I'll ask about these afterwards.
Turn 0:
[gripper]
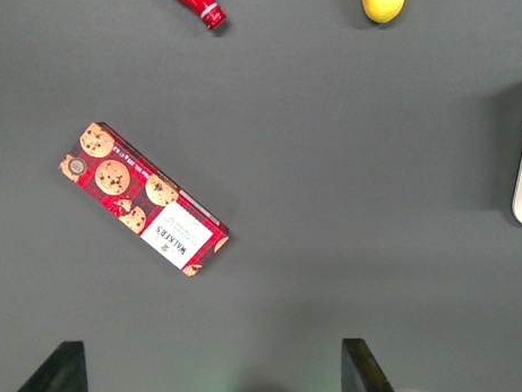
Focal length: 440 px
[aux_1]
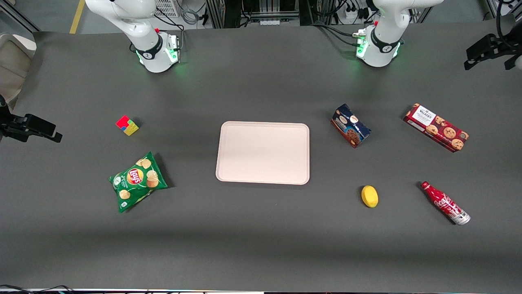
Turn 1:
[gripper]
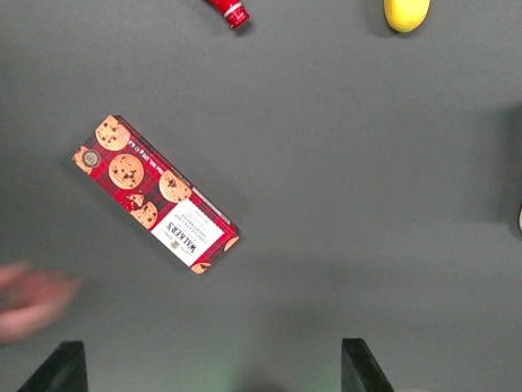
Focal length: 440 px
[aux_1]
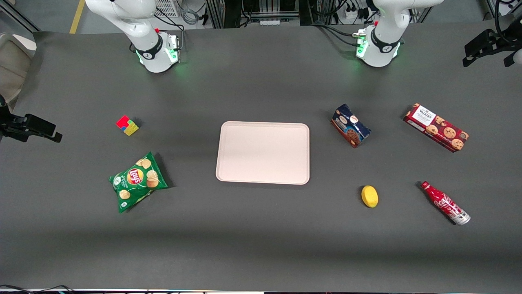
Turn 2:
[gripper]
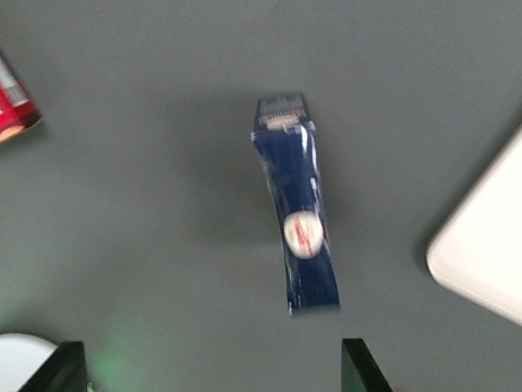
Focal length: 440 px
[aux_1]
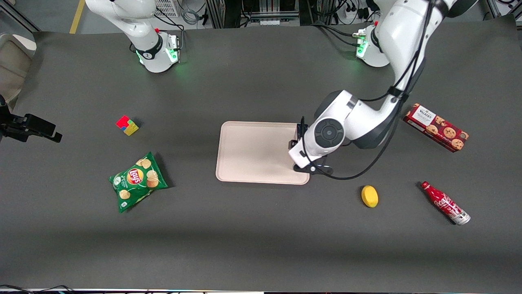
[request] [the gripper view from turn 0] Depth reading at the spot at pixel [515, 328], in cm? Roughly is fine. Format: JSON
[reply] {"result_cm": 67}
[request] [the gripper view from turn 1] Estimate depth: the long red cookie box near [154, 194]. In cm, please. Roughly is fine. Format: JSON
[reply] {"result_cm": 57}
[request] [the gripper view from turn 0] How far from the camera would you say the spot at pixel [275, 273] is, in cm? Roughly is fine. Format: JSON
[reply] {"result_cm": 64}
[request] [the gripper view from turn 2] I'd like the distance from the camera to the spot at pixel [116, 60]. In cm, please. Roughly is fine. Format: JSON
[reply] {"result_cm": 35}
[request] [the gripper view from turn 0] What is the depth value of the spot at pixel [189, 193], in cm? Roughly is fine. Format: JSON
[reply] {"result_cm": 61}
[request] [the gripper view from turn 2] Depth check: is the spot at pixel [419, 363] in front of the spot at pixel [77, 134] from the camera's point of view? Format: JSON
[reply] {"result": false}
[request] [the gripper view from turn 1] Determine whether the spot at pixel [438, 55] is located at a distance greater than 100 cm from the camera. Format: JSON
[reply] {"result": false}
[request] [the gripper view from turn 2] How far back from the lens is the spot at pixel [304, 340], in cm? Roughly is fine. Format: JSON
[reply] {"result_cm": 48}
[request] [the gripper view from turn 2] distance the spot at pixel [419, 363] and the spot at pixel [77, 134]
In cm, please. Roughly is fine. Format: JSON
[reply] {"result_cm": 41}
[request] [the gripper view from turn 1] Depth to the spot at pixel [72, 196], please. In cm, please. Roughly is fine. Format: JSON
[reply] {"result_cm": 60}
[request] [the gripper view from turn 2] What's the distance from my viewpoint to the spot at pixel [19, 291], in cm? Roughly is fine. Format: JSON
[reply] {"result_cm": 48}
